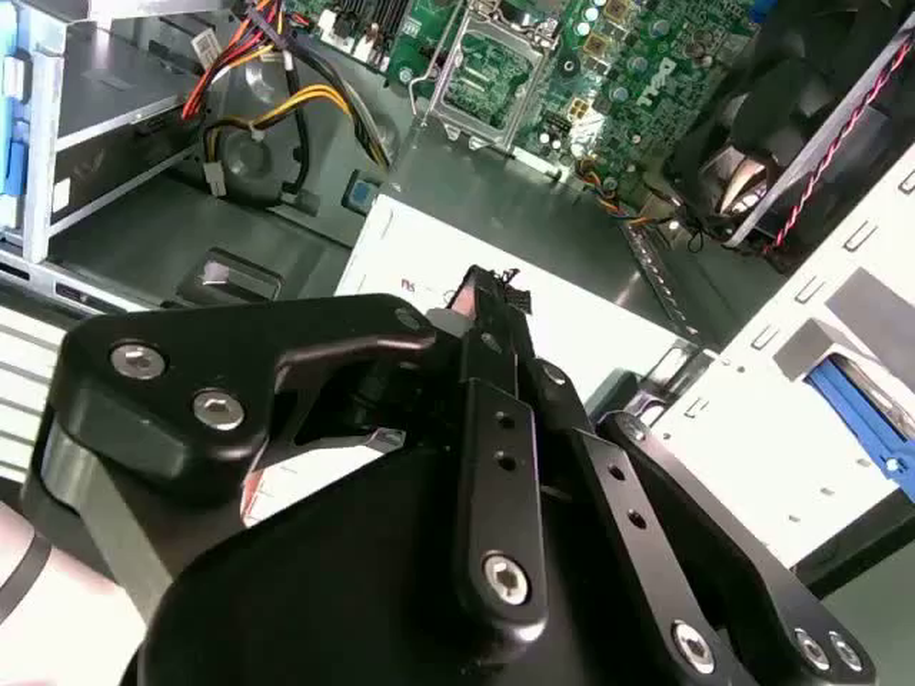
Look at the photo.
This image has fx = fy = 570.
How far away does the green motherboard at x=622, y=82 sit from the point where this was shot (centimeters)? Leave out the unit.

29.9

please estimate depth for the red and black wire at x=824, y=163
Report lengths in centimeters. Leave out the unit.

17.0

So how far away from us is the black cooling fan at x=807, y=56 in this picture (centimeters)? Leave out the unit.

21.2

